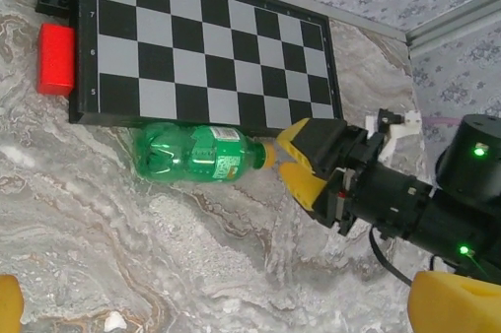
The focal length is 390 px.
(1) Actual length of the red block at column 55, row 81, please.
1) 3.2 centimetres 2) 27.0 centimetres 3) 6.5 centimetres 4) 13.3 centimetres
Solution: 3)
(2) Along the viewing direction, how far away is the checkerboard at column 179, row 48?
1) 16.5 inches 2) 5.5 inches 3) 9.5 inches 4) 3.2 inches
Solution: 1)
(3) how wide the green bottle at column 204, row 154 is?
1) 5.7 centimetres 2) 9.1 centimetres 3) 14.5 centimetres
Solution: 1)
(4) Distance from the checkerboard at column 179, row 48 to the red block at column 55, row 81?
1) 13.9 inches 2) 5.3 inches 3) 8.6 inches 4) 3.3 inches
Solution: 2)
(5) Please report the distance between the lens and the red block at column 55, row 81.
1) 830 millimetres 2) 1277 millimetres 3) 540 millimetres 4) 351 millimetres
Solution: 4)
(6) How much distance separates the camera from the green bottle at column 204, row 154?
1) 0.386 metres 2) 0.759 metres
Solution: 1)
